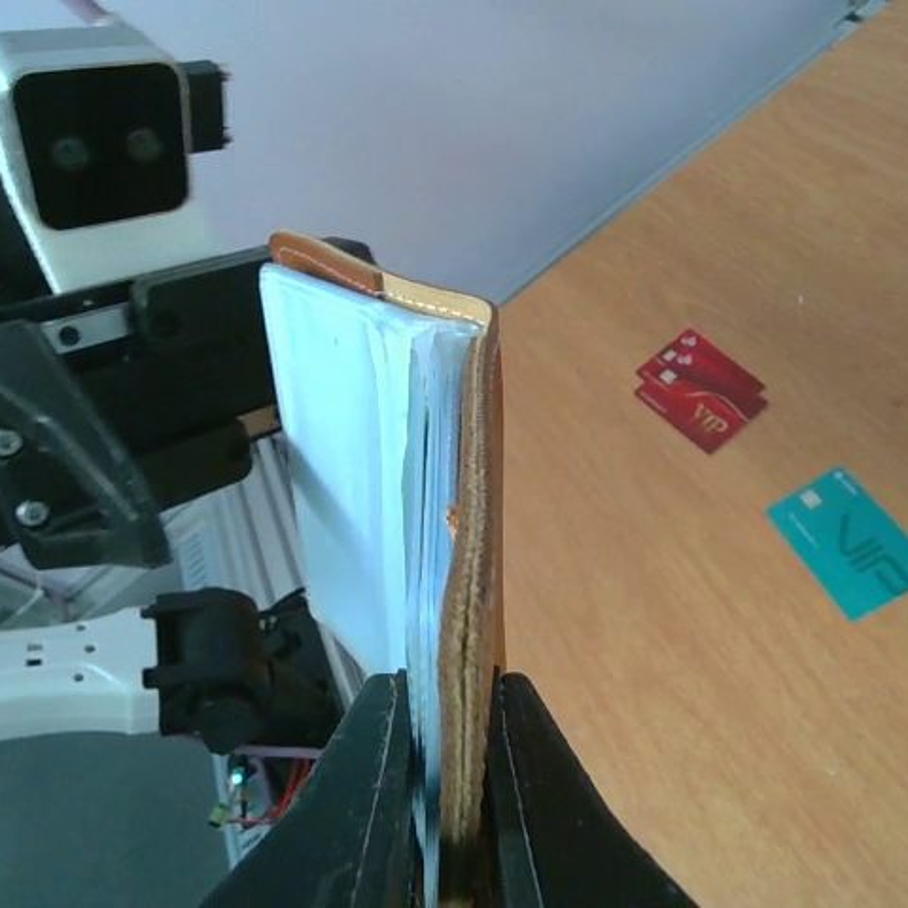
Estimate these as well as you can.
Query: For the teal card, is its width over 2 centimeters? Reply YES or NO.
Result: YES
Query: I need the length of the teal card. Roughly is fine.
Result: 8 centimeters
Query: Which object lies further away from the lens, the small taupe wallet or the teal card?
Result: The teal card
